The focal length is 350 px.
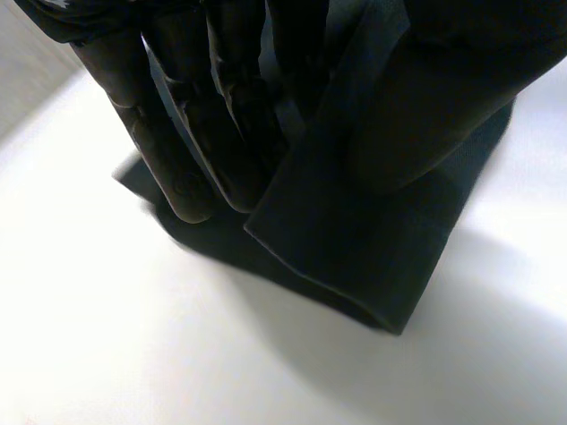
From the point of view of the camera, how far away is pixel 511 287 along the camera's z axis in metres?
0.194

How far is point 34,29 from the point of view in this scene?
0.581 meters

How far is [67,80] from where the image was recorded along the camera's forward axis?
608 mm

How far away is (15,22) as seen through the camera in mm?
564

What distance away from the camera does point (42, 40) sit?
593 millimetres
